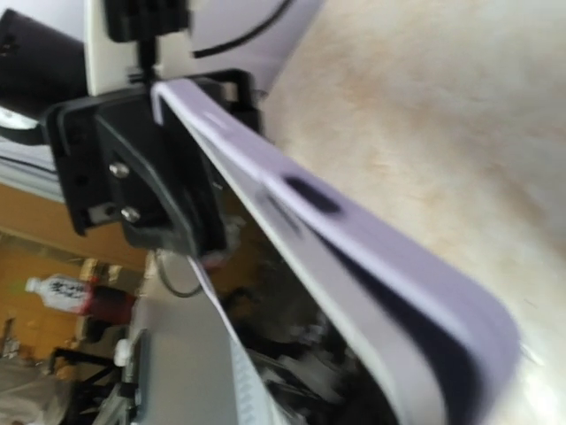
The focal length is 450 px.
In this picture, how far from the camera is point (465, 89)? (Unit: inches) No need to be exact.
I'd estimate 11in.

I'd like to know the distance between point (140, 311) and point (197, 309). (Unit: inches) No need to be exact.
About 13in.

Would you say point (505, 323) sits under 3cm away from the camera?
no

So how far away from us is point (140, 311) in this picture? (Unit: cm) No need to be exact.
Around 86cm.

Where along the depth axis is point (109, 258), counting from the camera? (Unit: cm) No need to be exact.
Approximately 157cm.

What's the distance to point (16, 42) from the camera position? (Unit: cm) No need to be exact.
Looks like 21cm.

